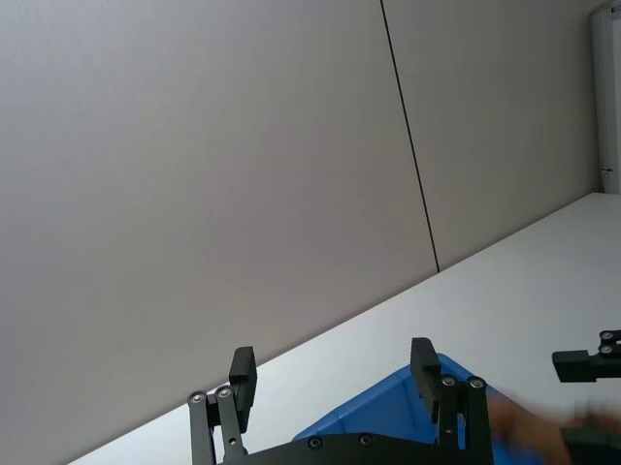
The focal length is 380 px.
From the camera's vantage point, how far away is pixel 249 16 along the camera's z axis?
0.50 metres

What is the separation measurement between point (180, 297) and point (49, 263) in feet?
0.53

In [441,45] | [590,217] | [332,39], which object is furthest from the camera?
[590,217]

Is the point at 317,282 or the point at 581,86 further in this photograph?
the point at 581,86

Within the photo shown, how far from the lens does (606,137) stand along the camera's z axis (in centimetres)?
77.1

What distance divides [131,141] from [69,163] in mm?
74

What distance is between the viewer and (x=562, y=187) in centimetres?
79.4

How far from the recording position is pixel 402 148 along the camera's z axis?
2.061 feet

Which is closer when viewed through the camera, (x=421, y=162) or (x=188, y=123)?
(x=188, y=123)

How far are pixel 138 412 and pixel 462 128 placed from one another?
67.9cm

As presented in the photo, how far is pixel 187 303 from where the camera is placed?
20.93 inches

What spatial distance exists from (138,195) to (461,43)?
1.843ft

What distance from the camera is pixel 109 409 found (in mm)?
512

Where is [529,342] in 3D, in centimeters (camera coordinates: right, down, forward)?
(26.9, 14.4, 47.0)

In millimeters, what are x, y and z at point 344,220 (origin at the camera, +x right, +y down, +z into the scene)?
(52, -10, 609)

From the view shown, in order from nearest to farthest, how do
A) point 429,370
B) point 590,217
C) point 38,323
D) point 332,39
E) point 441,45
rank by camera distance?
point 429,370 < point 38,323 < point 332,39 < point 441,45 < point 590,217

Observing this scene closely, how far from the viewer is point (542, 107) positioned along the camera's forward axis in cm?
73.1

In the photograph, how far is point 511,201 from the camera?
0.74m

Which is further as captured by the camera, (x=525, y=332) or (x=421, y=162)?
(x=421, y=162)

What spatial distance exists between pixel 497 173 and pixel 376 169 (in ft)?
0.87

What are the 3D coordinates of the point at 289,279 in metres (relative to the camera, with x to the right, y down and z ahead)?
(-0.034, 0.081, 0.588)

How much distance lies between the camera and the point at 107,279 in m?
0.48

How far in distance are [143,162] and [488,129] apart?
22.84 inches
